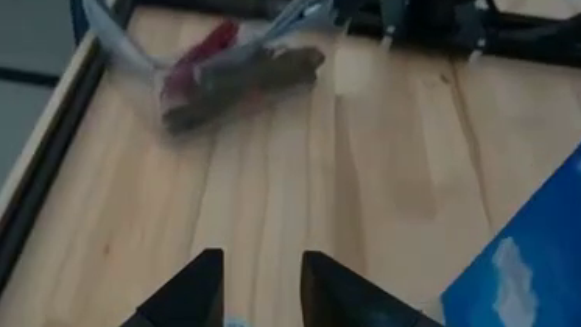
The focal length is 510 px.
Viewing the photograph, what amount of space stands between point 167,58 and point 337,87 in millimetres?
192

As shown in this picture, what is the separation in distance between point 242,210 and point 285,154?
82 mm

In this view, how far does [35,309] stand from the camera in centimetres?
34.6

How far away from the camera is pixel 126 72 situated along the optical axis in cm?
52.8

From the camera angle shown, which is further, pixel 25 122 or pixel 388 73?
pixel 25 122

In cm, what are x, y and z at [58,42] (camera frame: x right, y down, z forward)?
(-90.9, -47.6, 190.1)

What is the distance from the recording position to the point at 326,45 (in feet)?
2.04

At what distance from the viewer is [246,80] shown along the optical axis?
499 mm

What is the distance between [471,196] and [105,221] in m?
0.34

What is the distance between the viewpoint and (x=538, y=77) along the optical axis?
64.7 centimetres

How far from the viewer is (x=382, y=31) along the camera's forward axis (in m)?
0.64

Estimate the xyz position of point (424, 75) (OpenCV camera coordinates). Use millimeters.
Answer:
(152, -101, 613)

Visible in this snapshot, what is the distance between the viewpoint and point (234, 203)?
44.3cm

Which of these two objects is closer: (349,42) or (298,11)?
(298,11)

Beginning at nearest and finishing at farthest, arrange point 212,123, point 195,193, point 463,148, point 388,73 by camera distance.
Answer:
point 195,193, point 212,123, point 463,148, point 388,73

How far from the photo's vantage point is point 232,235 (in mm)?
420

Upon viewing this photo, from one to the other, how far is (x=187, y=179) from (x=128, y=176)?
2.11 inches

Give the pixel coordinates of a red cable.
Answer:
(201, 49)
